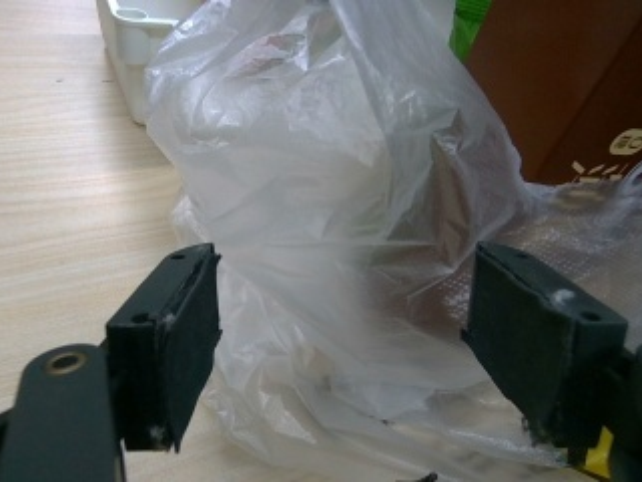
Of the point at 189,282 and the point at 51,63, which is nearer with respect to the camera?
the point at 189,282

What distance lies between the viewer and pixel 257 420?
14.8 centimetres

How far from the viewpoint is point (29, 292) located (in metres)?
0.189

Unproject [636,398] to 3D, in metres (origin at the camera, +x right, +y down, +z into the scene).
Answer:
(0.044, 0.022, 0.061)

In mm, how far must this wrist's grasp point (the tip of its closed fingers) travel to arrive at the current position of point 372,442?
83

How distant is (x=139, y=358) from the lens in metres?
0.067

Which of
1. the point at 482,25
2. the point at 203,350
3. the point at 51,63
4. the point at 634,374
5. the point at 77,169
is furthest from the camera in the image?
the point at 51,63

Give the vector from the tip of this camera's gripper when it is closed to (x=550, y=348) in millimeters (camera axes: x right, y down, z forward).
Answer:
(31, 10, -41)

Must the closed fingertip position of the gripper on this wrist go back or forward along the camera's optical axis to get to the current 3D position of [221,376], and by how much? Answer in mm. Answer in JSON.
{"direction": "forward", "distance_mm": 45}

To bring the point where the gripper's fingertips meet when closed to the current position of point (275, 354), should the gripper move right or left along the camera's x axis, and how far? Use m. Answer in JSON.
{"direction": "left", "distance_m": 0.023}

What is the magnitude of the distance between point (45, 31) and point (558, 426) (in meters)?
0.451

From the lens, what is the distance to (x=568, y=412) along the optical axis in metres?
0.072

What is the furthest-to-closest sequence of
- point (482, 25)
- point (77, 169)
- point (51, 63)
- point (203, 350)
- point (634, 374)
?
1. point (51, 63)
2. point (77, 169)
3. point (482, 25)
4. point (203, 350)
5. point (634, 374)

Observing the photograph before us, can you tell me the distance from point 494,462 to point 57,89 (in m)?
0.351

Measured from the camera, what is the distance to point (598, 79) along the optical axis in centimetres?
10.3

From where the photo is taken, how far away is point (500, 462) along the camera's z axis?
175mm

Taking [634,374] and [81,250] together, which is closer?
[634,374]

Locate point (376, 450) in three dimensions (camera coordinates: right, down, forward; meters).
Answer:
(0.020, 0.078, 0.162)

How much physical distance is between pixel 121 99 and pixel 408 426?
0.956 ft

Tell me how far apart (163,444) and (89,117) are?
0.281 m

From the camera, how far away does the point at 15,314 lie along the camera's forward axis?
0.590 feet

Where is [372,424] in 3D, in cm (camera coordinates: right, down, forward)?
(1.9, 6.7, 15.9)

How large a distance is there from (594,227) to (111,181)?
0.239 m

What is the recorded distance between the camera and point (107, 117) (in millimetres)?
294

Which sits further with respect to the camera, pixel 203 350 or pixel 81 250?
pixel 81 250

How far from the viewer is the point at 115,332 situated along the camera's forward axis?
0.066m
